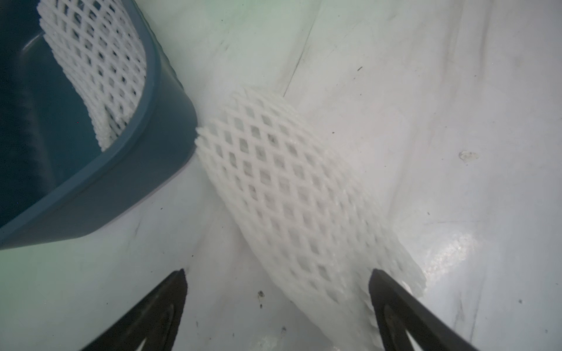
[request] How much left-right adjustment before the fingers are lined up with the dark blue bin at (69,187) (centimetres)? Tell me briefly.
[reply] Something like 9.4 cm left.
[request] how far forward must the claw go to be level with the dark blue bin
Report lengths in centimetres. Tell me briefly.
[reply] Roughly 1.4 cm ahead of the tips.
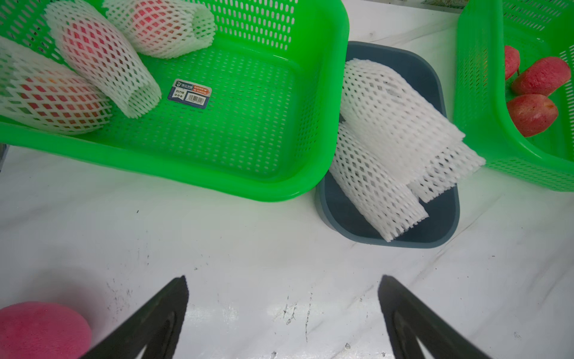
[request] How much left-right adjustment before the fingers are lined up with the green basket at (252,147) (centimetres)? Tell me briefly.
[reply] Something like 4.5 cm left.
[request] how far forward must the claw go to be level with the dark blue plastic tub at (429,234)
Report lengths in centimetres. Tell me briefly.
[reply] Roughly 10.8 cm ahead of the tips.
